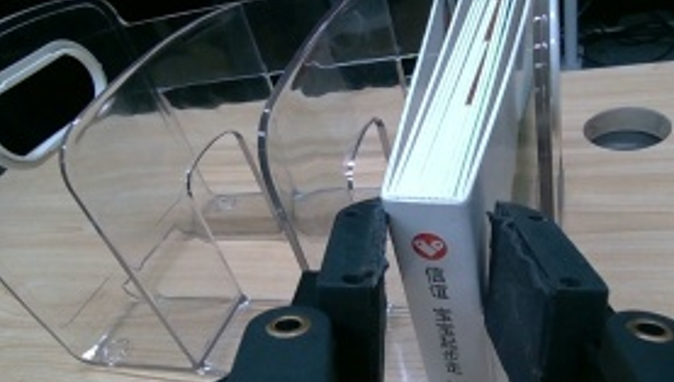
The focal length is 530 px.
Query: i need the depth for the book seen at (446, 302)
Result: It's 105 mm away.
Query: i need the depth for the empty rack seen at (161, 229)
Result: It's 231 mm away.
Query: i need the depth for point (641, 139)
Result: It's 305 mm away.
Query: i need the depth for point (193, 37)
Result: It's 258 mm away.
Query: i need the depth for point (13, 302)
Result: It's 355 mm away.
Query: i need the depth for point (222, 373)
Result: It's 249 mm away.
